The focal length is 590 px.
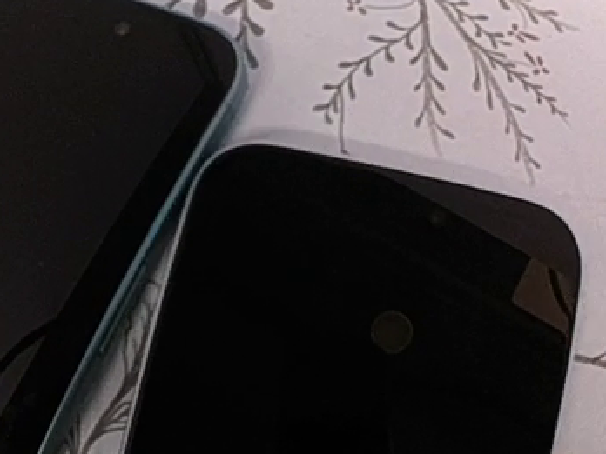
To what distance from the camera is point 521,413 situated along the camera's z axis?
0.308 ft

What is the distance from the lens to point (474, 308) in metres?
0.099

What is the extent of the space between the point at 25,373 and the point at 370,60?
0.295 ft

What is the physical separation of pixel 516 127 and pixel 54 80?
0.093 m

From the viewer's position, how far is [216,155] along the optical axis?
107 millimetres

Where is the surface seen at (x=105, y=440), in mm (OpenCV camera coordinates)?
(-36, 38, 98)

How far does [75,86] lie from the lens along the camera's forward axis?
0.109 metres

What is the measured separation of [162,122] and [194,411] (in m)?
0.052

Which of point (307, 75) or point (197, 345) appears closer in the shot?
point (197, 345)

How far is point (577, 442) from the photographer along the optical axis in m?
0.097

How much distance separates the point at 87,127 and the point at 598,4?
0.118 meters

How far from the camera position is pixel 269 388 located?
9.5 cm

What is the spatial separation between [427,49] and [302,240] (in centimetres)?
5.1

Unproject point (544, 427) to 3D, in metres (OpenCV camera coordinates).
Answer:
(0.042, 0.034, 0.093)

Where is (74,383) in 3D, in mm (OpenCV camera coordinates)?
(-39, 26, 94)

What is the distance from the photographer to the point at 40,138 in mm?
106

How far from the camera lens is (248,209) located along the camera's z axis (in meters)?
0.104

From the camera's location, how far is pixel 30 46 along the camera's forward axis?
0.112m

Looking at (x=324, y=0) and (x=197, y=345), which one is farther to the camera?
(x=324, y=0)

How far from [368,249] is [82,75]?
0.064 m
